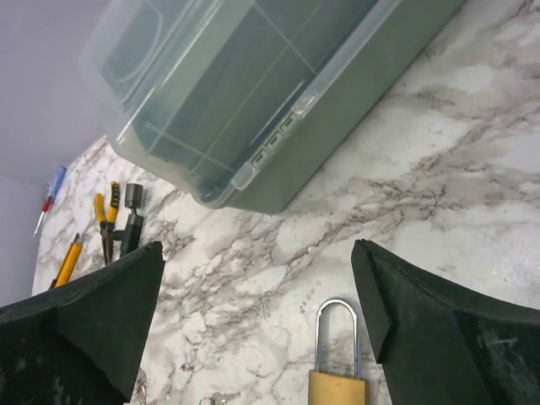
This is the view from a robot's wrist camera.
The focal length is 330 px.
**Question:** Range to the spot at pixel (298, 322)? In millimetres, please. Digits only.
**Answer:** 351

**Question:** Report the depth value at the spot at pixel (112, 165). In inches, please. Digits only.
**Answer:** 27.2

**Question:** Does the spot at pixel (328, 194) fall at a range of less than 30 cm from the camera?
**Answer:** No

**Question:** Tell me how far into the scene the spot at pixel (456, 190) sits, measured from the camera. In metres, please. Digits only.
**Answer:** 0.296

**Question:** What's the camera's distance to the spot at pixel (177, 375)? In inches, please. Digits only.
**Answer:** 17.0

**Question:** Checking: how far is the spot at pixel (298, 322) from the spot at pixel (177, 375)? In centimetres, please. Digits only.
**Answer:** 19.8

